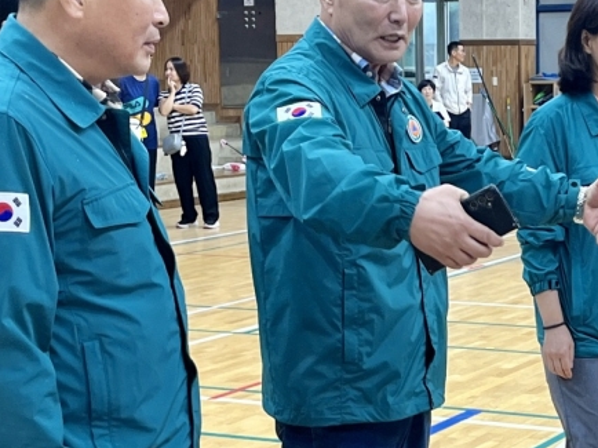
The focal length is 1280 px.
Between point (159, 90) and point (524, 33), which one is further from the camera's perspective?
point (524, 33)

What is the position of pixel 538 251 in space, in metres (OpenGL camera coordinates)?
(0.58, -0.07, -3.10)

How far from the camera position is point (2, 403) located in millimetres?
1698

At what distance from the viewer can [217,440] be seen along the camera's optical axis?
5363mm

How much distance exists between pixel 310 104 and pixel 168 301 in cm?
45

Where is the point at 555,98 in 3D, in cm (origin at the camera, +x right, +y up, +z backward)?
(67, 33, -330)

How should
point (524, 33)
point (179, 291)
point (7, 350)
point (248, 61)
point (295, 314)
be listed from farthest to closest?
point (524, 33) > point (248, 61) > point (295, 314) > point (179, 291) > point (7, 350)

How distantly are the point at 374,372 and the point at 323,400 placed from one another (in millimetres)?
108

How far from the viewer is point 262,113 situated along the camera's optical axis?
227cm

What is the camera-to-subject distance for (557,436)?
5.25 m

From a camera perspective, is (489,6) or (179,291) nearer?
(179,291)

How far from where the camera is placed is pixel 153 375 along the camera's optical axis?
1.89 metres

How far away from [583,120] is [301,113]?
1223mm

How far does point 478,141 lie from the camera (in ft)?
66.9

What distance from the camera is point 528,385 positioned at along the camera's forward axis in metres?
6.18

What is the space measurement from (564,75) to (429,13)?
61.7ft

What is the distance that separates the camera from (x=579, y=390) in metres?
3.07

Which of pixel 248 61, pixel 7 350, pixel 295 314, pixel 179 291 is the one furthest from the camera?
pixel 248 61

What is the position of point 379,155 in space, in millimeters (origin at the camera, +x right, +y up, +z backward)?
(152, 130, -2413)

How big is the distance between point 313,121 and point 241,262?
843cm

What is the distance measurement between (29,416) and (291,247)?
2.56 ft

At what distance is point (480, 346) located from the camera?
719cm

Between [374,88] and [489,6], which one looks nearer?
[374,88]
